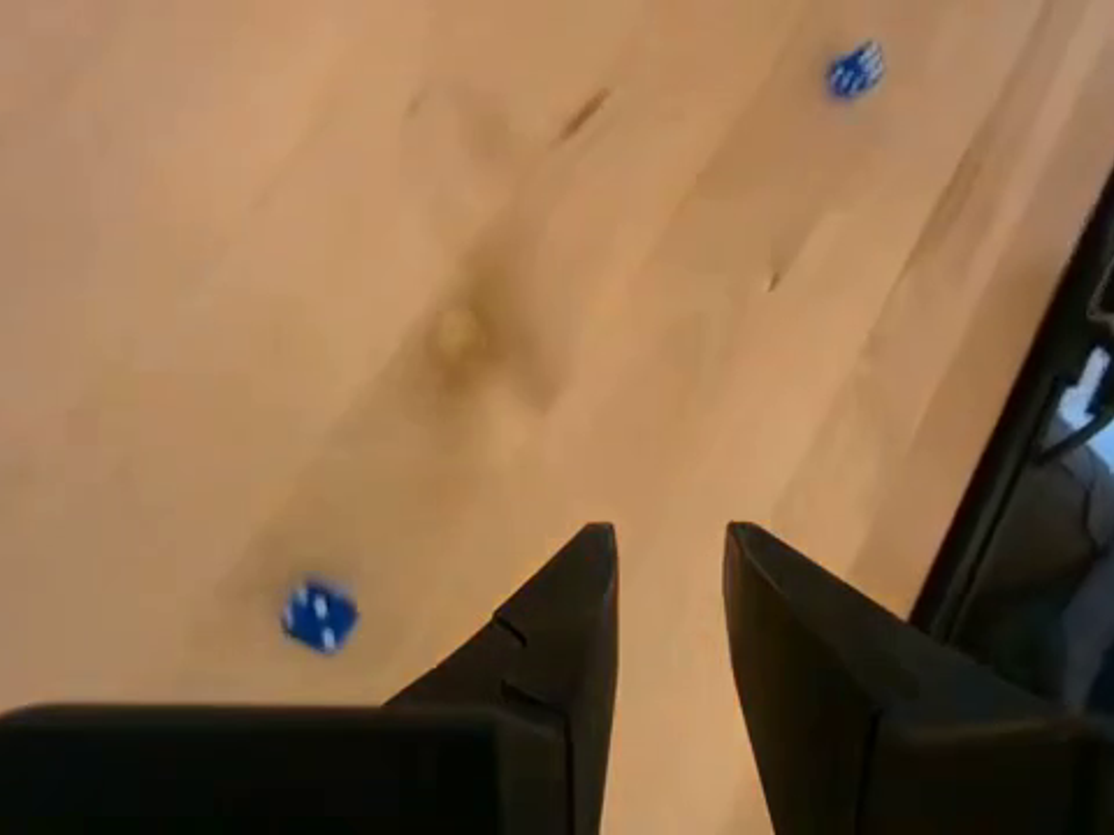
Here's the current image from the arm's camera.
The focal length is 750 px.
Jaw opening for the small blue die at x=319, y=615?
1.6cm.
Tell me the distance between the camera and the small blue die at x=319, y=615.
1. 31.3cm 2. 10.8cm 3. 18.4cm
3.
